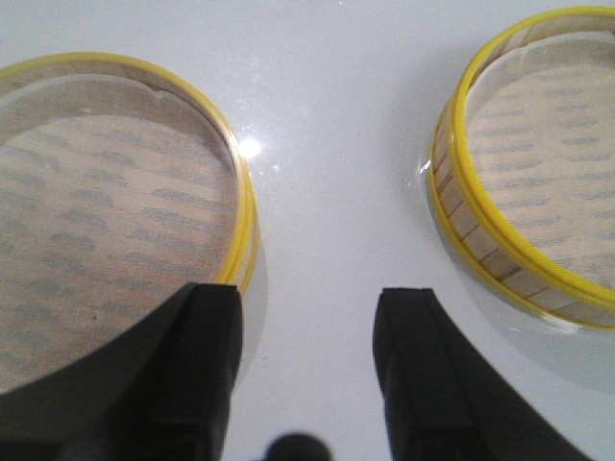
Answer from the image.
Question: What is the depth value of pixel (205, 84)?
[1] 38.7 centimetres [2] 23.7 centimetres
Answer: [1]

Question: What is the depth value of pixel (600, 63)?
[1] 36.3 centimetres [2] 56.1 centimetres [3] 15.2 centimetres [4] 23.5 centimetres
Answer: [1]

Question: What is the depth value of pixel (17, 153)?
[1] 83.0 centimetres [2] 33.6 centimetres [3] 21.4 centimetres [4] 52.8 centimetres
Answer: [2]

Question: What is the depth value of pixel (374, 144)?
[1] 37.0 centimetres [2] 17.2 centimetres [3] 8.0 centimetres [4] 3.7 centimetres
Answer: [1]

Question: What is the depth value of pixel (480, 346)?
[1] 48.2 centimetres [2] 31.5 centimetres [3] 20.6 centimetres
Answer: [2]

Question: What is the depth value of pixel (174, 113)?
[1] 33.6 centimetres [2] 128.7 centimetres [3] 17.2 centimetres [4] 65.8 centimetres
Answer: [1]

